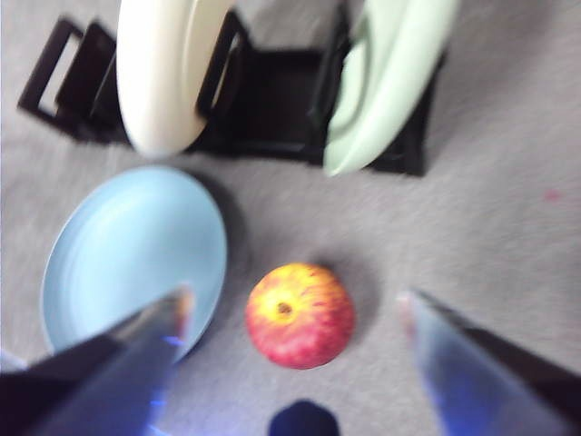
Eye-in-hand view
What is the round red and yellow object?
An apple.
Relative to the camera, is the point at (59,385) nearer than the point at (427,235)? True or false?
True
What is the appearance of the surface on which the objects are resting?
The objects are resting on a mottled grey surface.
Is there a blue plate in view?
Yes, there is.
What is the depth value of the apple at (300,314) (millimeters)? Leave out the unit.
256
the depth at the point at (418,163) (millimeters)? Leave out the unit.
307
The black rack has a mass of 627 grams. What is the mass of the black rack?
The black rack has a mass of 627 grams.
